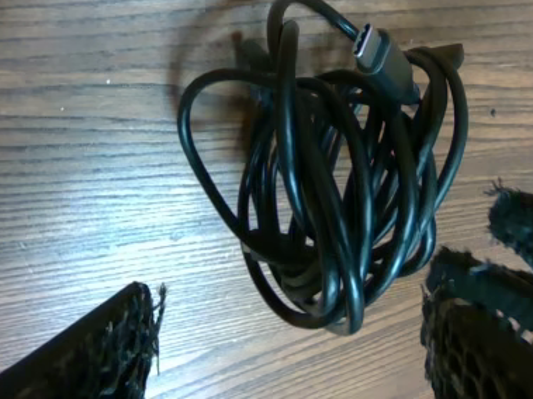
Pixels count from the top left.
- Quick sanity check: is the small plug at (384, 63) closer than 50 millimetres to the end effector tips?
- No.
